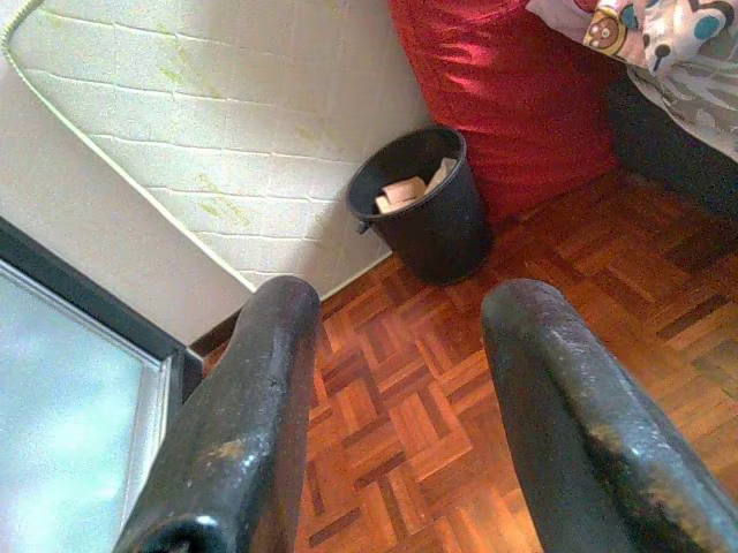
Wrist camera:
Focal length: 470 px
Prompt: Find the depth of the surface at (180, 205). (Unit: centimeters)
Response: 107.7 centimeters.

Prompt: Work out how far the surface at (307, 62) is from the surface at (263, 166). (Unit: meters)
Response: 0.246 meters.

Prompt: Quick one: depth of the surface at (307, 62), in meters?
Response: 0.979 meters.

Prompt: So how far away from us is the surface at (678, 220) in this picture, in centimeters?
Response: 91.6 centimeters.

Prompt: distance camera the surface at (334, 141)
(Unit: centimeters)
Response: 108.5 centimeters.

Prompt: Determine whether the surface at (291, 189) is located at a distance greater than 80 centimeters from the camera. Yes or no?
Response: Yes.

